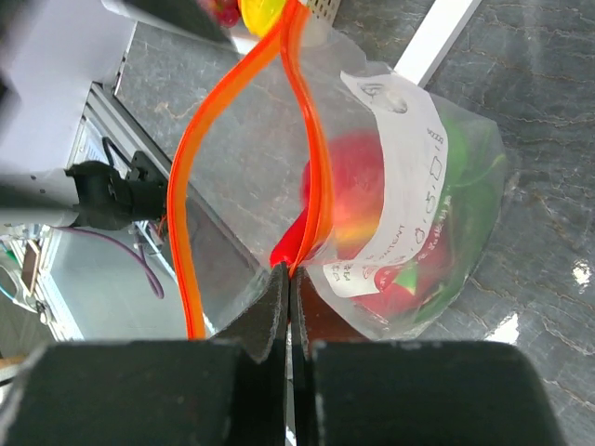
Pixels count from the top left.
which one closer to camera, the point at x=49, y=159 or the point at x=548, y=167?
The point at x=548, y=167
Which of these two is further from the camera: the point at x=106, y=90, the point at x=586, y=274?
The point at x=106, y=90
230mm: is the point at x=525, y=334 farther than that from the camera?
Yes
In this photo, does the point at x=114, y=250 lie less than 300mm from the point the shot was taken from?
No
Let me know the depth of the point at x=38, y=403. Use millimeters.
31mm
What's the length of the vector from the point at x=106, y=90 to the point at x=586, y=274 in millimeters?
778mm
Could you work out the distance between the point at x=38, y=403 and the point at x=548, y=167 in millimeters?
351mm
